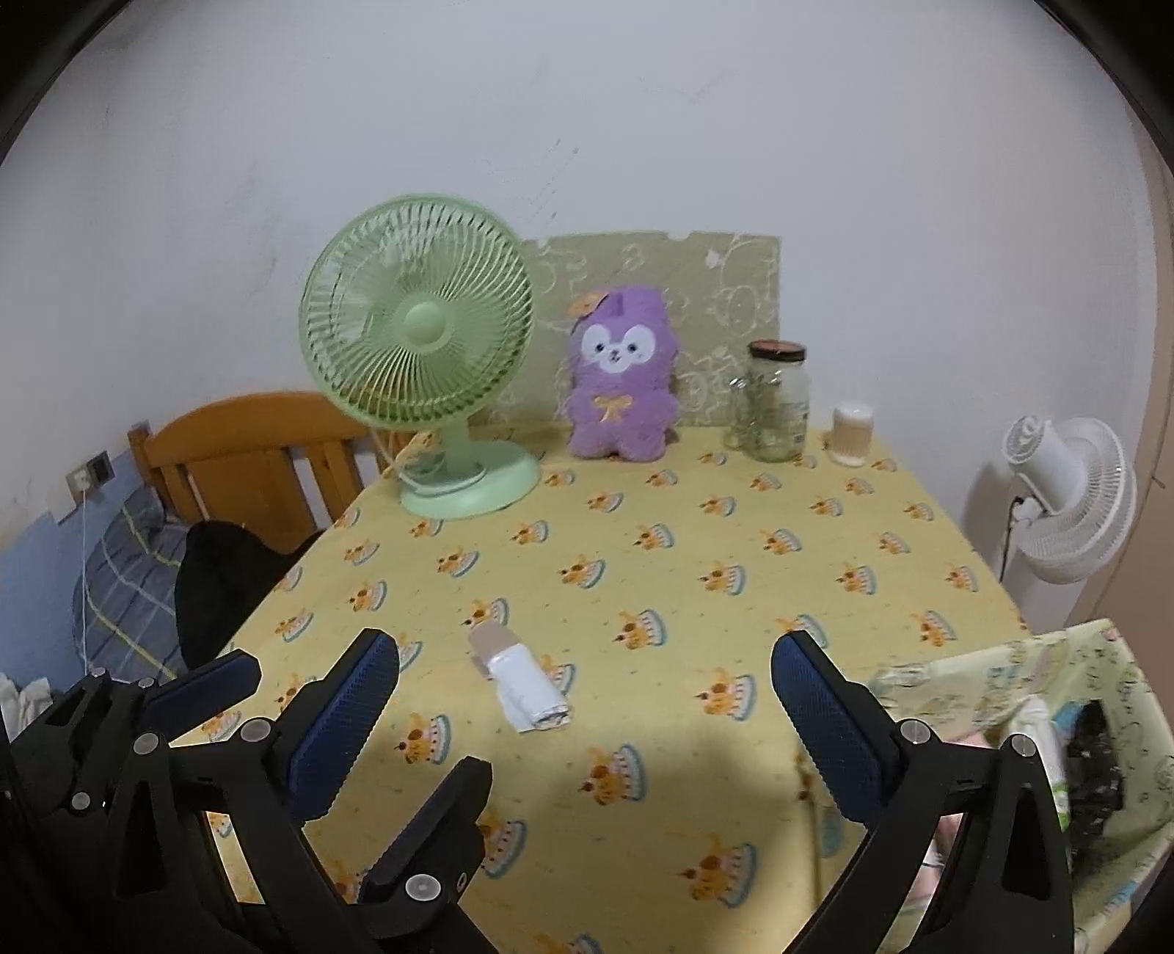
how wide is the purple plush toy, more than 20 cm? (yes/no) no
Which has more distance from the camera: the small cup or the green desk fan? The small cup sits farther back.
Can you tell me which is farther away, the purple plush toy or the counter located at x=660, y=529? The purple plush toy is the more distant one.
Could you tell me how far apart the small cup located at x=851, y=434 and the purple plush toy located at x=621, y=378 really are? I get 29.6 cm.
